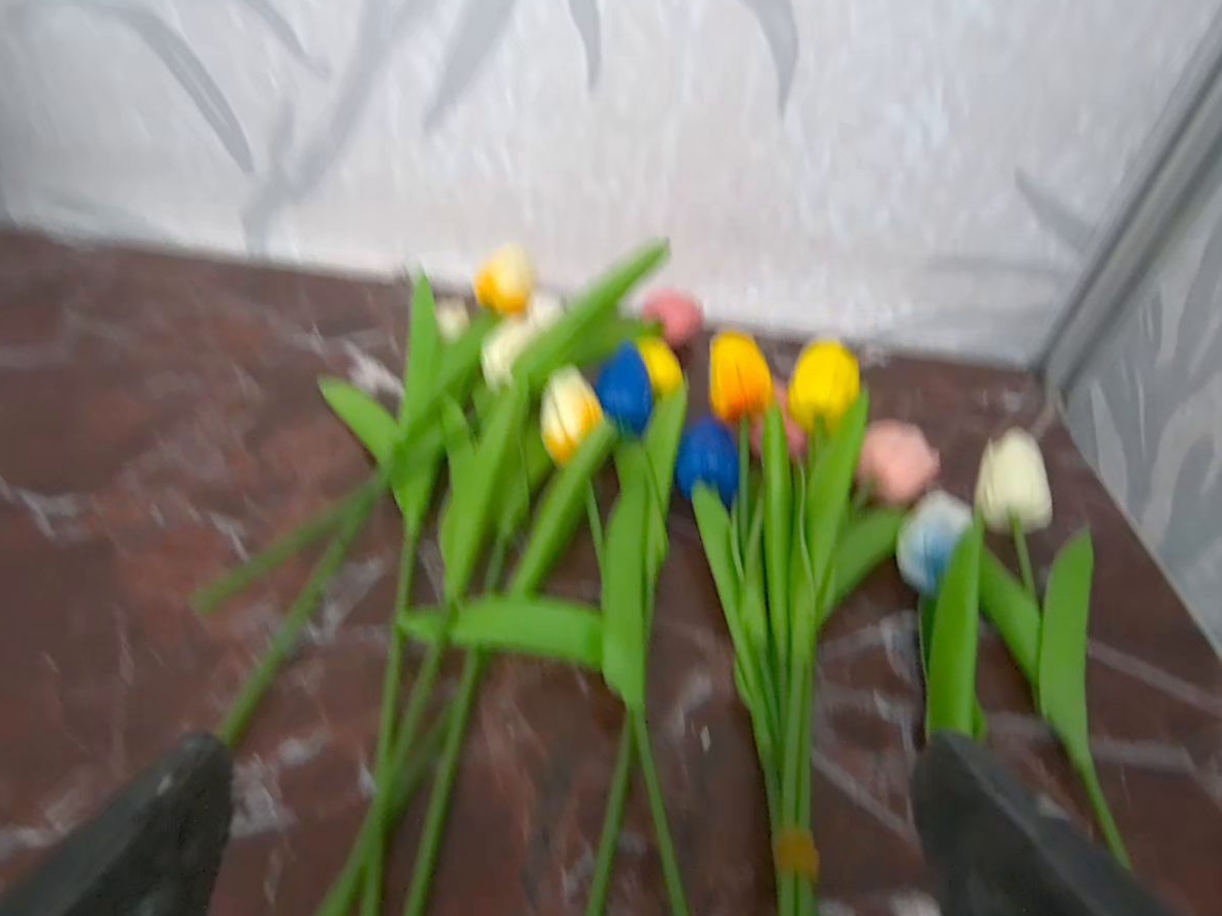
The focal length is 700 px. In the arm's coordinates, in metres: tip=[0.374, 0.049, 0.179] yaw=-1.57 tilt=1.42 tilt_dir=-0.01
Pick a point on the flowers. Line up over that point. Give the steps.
Flowers: pixel (632, 490)
Where the gripper would land: below the image
Offset right in the image: about 0.045 m
Offset up in the image: about 0.190 m
Image right, in the arm's axes = (cos(yaw), sin(yaw)) = (cos(-1.57), sin(-1.57)) = (0.001, -1.000)
Image up, in the arm's axes = (-sin(yaw), cos(yaw)) = (1.000, 0.001)
Move = offset right * image right + offset up * image up = 0.045 * (0.001, -1.000) + 0.190 * (1.000, 0.001) = (0.190, -0.045) m
New position = tip + move = (0.374, 0.049) + (0.190, -0.045) = (0.564, 0.004) m
Distance to move = sqrt(0.190^2 + (-0.045)^2) = 0.195 m
Lined up before the move (within 0.02 m)? 0.195 >= 0.02, so no
